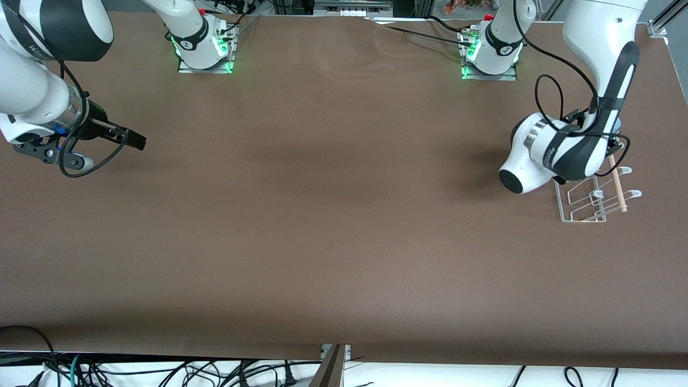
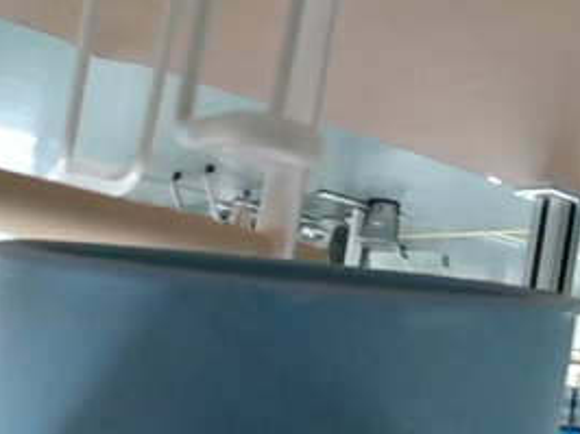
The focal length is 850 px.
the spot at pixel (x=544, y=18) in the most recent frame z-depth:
44.5 cm.
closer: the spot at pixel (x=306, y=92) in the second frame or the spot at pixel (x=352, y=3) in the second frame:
The spot at pixel (x=306, y=92) in the second frame.
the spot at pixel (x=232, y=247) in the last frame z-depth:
19.2 cm.
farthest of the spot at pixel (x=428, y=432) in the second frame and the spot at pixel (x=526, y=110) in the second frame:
The spot at pixel (x=526, y=110) in the second frame.
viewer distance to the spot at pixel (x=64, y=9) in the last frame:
55.7 cm.
